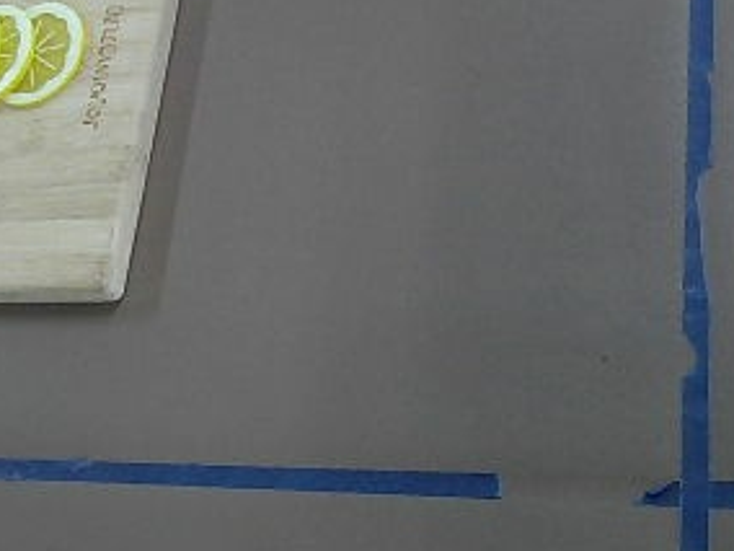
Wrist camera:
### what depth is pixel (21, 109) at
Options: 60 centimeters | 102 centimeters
60 centimeters

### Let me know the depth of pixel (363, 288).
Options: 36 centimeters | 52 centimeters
52 centimeters

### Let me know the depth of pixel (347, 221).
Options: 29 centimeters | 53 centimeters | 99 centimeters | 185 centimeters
53 centimeters

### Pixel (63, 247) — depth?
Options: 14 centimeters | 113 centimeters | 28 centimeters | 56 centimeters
56 centimeters

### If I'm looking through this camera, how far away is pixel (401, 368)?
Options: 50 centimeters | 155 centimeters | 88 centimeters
50 centimeters

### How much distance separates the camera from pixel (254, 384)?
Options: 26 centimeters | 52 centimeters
52 centimeters

